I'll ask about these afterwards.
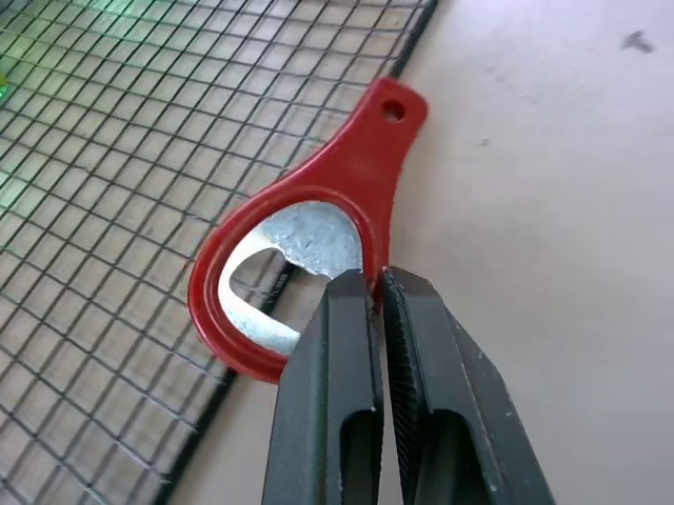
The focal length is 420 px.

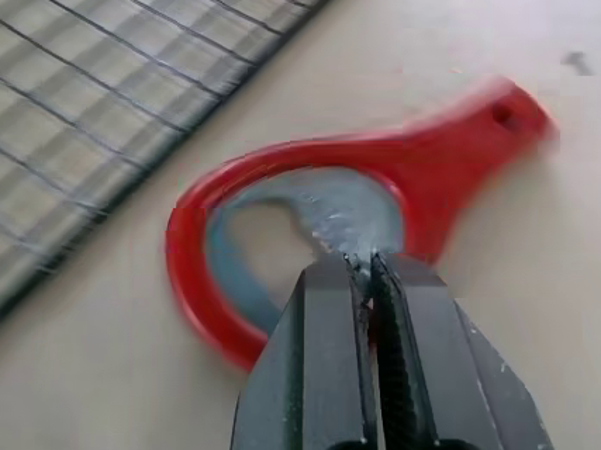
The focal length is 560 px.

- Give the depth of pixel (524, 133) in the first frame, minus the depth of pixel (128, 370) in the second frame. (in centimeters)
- 2.5 centimetres
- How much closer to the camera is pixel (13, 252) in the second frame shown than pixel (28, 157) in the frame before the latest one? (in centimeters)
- 6.6 centimetres
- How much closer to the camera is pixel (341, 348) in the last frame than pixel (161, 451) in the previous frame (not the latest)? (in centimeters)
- 3.8 centimetres
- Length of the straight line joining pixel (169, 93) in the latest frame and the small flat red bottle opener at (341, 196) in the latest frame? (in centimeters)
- 4.7 centimetres
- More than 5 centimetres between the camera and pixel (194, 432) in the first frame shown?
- yes
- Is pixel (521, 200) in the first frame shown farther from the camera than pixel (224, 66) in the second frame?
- no
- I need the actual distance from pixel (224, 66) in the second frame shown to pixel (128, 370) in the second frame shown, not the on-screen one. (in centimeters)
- 7.4 centimetres
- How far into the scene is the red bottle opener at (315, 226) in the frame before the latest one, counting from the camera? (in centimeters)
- 11.1 centimetres
